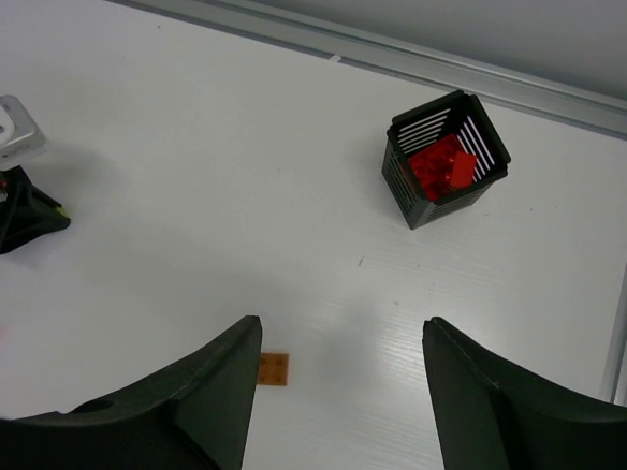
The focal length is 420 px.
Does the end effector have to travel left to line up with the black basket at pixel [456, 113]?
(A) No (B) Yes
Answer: A
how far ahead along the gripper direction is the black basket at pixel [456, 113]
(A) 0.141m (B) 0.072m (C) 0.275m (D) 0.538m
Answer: C
